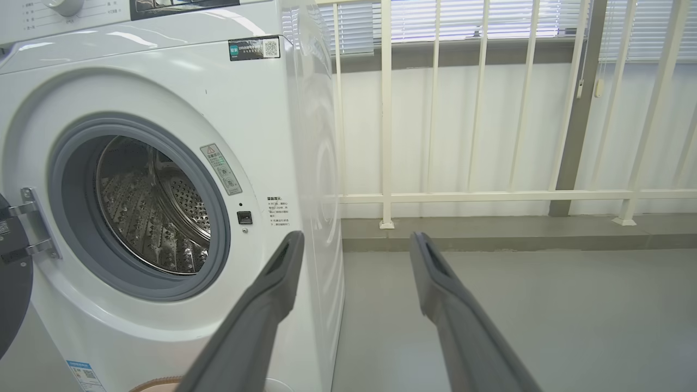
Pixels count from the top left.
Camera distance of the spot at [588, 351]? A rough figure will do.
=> 0.71 meters
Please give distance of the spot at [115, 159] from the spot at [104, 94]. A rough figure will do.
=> 0.35 meters
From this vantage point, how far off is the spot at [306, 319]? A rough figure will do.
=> 0.48 meters
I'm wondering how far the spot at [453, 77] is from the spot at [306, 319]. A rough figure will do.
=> 1.27 meters
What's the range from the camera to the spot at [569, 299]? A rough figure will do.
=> 0.92 meters
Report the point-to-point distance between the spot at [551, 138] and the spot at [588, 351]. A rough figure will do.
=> 1.02 meters
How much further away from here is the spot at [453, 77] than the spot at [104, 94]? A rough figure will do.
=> 0.84 meters
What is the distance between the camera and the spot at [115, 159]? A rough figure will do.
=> 0.66 meters
